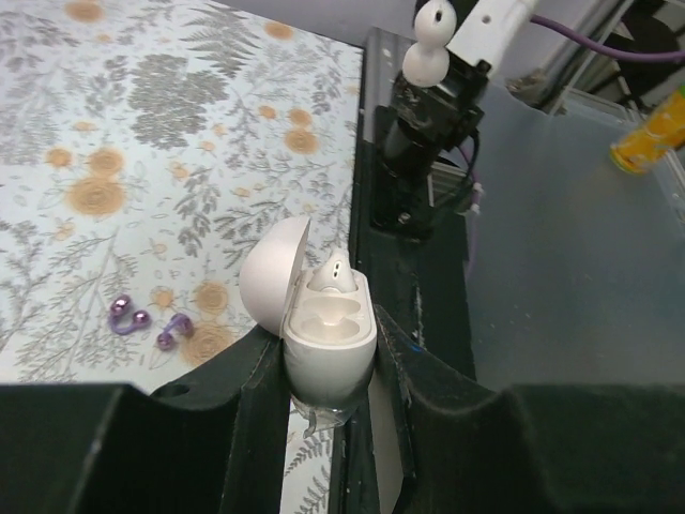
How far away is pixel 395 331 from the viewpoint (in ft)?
0.369

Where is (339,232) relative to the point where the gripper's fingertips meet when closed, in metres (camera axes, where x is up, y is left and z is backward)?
(0.046, -0.007, -0.279)

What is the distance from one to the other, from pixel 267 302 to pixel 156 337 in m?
0.259

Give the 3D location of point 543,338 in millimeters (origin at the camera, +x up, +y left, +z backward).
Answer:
(-81, -218, -434)

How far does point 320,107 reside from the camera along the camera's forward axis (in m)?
0.525

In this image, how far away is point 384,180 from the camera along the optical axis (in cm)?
47.6

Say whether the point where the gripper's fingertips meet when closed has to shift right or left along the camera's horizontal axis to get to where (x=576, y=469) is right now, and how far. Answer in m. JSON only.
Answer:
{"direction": "right", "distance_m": 0.019}

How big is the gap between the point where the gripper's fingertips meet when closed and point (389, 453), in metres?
0.076

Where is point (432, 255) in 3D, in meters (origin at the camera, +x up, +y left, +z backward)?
(0.006, -0.105, -0.448)

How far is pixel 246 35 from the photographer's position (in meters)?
0.559

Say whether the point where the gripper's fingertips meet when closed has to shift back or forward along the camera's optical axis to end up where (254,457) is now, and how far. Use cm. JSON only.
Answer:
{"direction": "back", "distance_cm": 7.9}

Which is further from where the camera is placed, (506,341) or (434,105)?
(506,341)

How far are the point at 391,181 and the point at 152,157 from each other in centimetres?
25.3

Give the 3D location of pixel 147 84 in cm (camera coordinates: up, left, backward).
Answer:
(19.6, 20.7, -46.1)

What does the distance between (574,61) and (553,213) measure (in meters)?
0.260

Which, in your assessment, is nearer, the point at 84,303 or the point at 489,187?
the point at 84,303

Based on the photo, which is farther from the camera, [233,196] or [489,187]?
[489,187]

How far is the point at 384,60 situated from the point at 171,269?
18.01 inches

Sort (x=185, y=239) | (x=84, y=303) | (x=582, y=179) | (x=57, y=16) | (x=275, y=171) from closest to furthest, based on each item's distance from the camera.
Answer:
(x=84, y=303)
(x=185, y=239)
(x=275, y=171)
(x=57, y=16)
(x=582, y=179)

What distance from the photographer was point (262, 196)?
425mm

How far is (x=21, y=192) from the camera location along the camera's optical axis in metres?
0.354

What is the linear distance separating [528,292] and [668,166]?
1.553 ft

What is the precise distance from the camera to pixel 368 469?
0.319 meters

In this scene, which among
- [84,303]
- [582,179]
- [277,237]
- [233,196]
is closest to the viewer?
[277,237]

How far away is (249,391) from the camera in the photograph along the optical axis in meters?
0.072

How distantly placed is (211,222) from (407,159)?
21.9 cm

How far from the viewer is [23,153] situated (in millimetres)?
373
